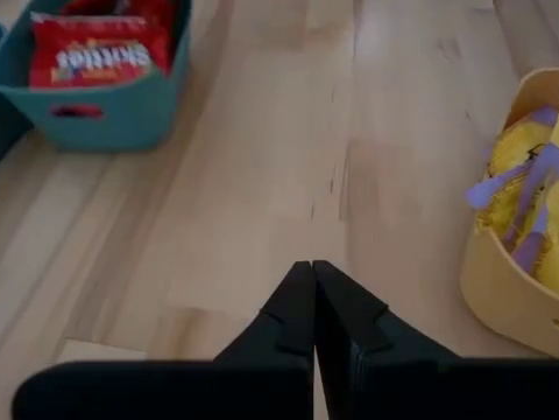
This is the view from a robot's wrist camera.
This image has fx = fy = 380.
Input: I'm wondering how far the spot at (511,308) is from the yellow bin at (502,291).
Output: 0.9 cm
Input: How far into the scene is the spot at (254,86), counting from the camera?
Output: 30.5 cm
Input: Work out which of the spot at (511,308) and the spot at (402,133) is closer to the camera.
Output: The spot at (511,308)
Input: In terms of distance from the camera, does the spot at (410,284) exceed the yellow bin at (502,291)?
Output: Yes
Input: please estimate depth for the spot at (221,242)
Output: 21.7 cm
Input: What depth does the camera see the spot at (446,120) at?
Output: 28.2 cm
Input: Could you estimate how far the spot at (401,152) is from the camera?
Output: 26.2 cm
